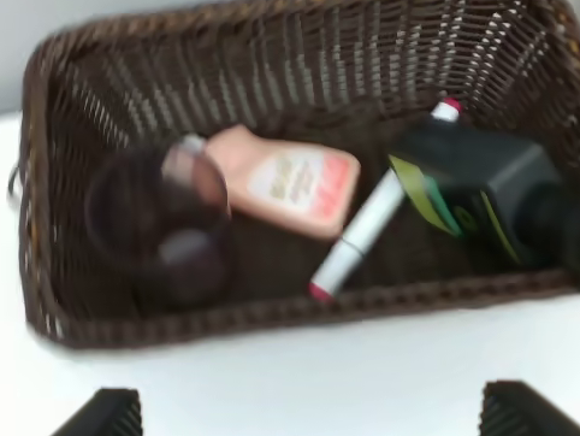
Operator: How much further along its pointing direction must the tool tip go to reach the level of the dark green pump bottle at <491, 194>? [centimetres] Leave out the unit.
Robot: 21.7
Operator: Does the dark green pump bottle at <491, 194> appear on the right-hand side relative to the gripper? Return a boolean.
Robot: True
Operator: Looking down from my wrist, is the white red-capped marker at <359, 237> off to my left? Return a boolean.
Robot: False
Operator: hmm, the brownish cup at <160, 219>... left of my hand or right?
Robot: left
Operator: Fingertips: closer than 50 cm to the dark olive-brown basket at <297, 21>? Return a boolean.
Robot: True
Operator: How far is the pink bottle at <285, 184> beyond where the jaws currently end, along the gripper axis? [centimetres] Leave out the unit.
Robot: 30.1
